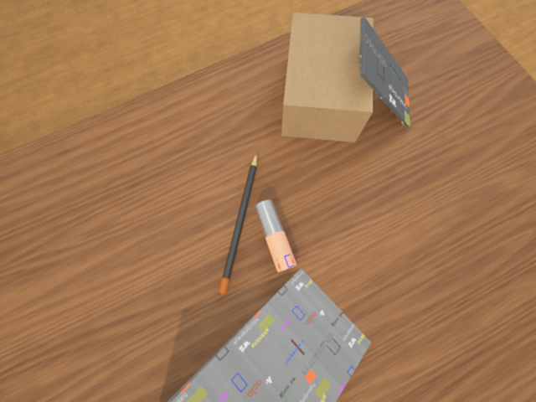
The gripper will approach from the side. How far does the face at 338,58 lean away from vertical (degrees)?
90
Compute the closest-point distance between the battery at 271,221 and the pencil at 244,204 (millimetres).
8
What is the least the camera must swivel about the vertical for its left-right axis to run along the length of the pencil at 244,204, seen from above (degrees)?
78
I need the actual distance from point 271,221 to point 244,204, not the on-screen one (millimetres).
34
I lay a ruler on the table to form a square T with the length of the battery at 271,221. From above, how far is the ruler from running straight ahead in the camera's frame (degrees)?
70
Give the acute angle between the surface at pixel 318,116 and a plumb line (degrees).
0
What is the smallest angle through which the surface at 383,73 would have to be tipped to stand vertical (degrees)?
45
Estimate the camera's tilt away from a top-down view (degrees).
16
